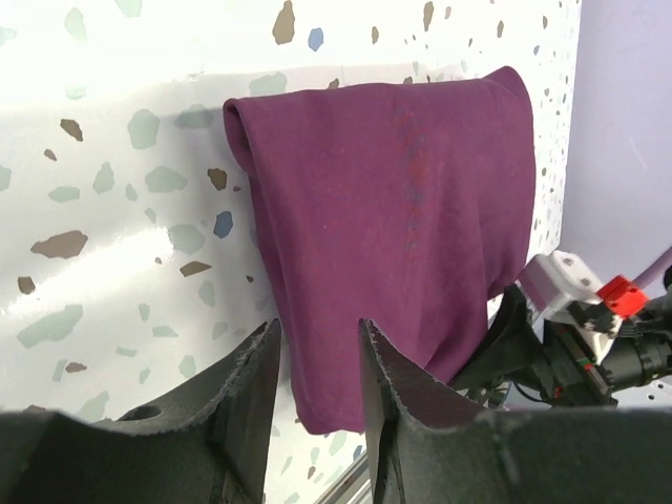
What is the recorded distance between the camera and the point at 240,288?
0.829ft

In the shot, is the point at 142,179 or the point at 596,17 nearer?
the point at 142,179

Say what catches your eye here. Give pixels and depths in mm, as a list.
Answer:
- cloth (399, 210): 244 mm

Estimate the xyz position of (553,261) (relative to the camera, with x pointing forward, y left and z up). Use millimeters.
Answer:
(273, -142, -4)

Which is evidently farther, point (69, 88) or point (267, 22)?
point (267, 22)

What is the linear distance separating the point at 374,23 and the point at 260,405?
28.1cm

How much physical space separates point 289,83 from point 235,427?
0.723 feet

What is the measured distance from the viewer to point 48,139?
0.167 m

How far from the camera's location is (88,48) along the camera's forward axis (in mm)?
171

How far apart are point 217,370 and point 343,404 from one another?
149 mm

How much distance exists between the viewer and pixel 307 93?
21.3 cm

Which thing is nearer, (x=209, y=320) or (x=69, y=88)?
(x=69, y=88)

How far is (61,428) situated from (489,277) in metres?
0.366

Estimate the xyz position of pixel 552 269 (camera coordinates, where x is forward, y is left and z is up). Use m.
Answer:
(0.268, -0.138, -0.009)

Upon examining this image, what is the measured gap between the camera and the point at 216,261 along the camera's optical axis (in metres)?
0.237

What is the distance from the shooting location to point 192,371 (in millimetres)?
239

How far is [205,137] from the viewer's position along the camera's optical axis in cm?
21.7

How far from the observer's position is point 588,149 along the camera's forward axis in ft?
2.241
